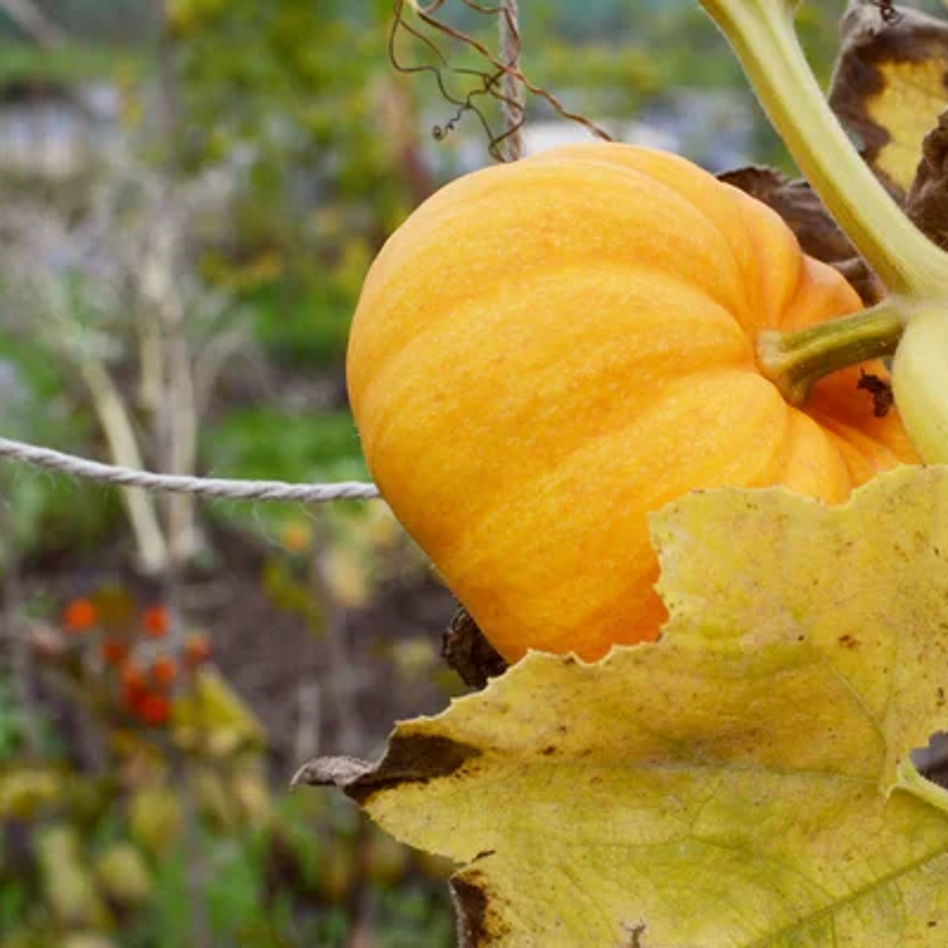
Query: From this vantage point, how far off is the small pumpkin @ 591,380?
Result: About 25.3in.
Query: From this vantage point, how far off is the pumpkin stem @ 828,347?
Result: About 26.1in.
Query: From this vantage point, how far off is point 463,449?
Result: About 25.1in.
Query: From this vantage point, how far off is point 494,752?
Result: About 23.3in.
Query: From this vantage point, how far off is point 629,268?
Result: About 26.1in.
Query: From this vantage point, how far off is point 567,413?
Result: About 25.1in.
